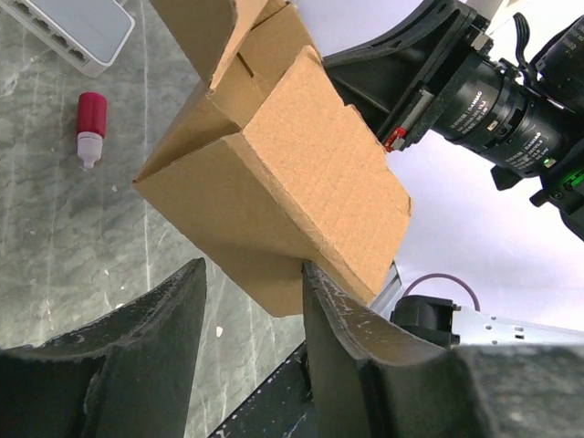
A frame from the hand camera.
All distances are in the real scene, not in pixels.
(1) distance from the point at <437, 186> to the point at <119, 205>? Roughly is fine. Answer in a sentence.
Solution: A string stretched from the point at <437, 186> to the point at <119, 205> would measure 57 cm.
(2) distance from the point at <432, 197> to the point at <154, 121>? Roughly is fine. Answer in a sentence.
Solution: A string stretched from the point at <432, 197> to the point at <154, 121> would measure 53 cm.
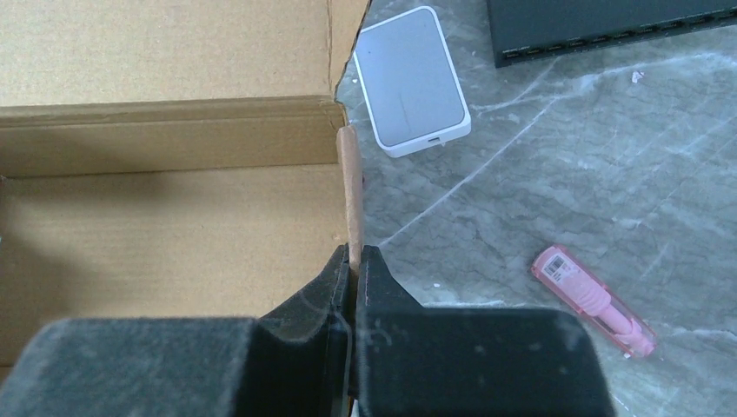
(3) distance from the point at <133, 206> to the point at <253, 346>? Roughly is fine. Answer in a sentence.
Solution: A string stretched from the point at <133, 206> to the point at <253, 346> would measure 18 cm.
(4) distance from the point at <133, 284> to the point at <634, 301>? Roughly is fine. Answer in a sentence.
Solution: A string stretched from the point at <133, 284> to the point at <634, 301> would measure 29 cm.
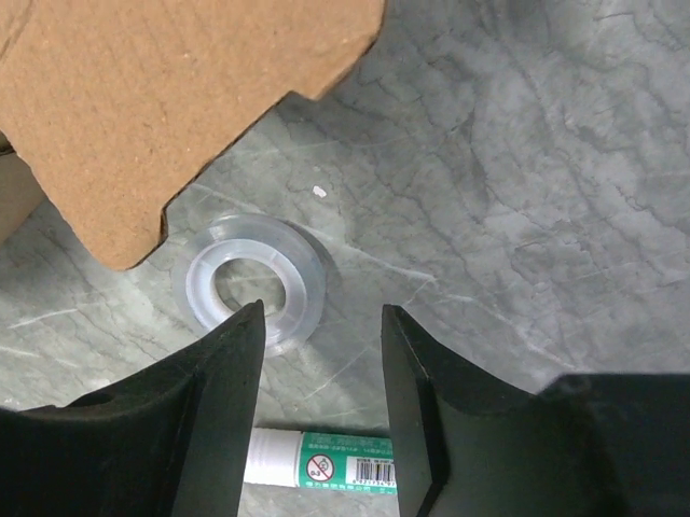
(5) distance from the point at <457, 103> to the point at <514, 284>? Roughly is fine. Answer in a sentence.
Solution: A string stretched from the point at <457, 103> to the point at <514, 284> would measure 6 cm.
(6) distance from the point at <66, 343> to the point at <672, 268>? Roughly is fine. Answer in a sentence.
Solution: A string stretched from the point at <66, 343> to the point at <672, 268> would measure 21 cm.
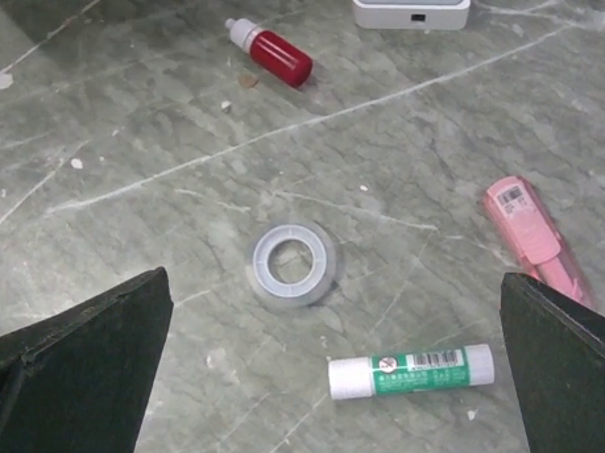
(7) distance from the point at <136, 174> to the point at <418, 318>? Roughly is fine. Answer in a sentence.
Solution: A string stretched from the point at <136, 174> to the point at <418, 318> would measure 18 cm.
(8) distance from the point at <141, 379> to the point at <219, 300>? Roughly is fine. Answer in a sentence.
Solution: A string stretched from the point at <141, 379> to the point at <219, 300> would measure 18 cm.
